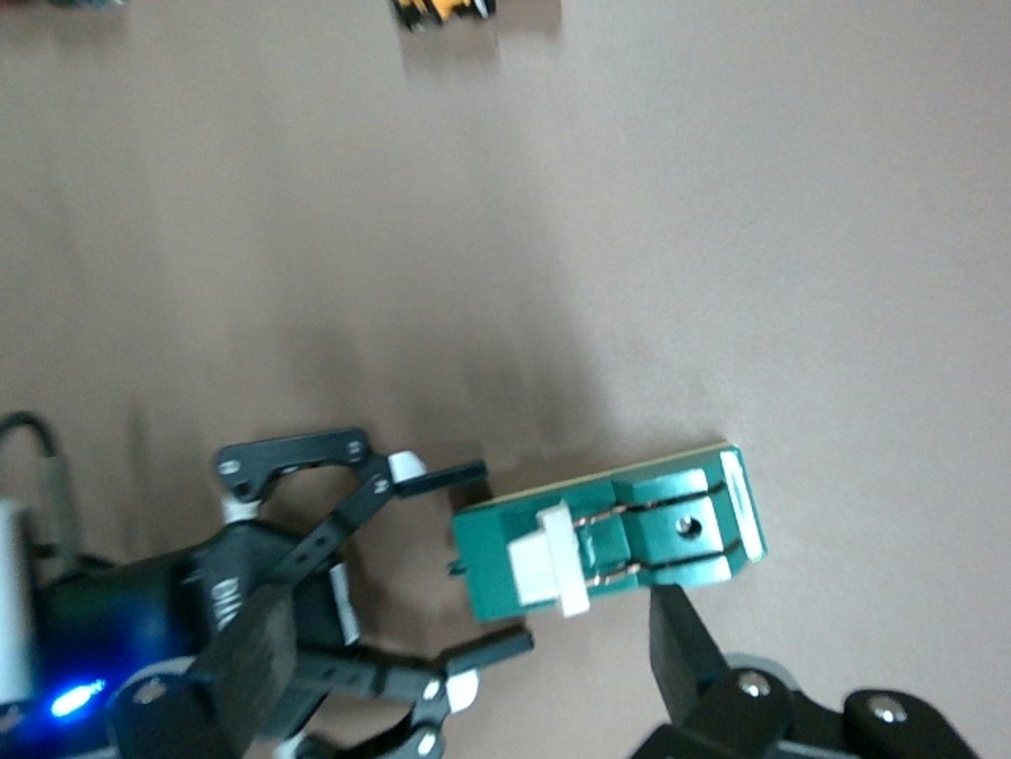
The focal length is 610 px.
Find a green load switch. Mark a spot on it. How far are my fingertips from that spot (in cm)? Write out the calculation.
Where the fingertips would meet: at (469, 604), depth ≈ 16.4 cm
Green load switch: at (672, 521), depth ≈ 21.7 cm
Forward = object depth − fingertip depth = 21.7 − 16.4 = 5.3 cm
Right of the fingertips ≈ 6.9 cm
Down from the fingertips ≈ -1.0 cm
Total distance = √(forward² + right² + down²) = √(5.3² + 6.9² + (-1.0)²) = 8.8 cm
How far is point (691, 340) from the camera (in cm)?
26.3
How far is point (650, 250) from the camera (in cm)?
26.7
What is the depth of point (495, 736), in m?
0.268
